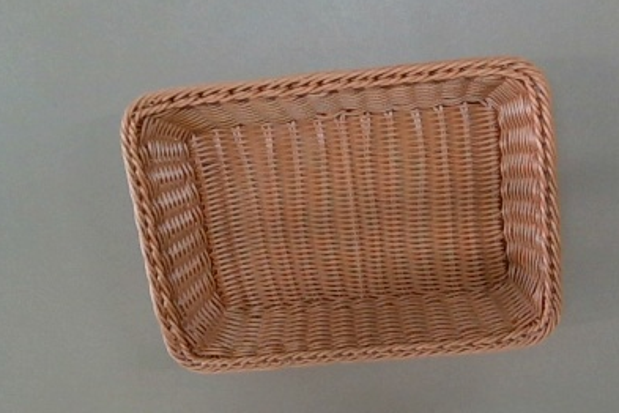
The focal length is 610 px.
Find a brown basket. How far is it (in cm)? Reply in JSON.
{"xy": [361, 215], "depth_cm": 55.2}
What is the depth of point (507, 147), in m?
0.528
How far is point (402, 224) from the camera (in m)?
0.554
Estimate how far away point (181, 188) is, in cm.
53.0
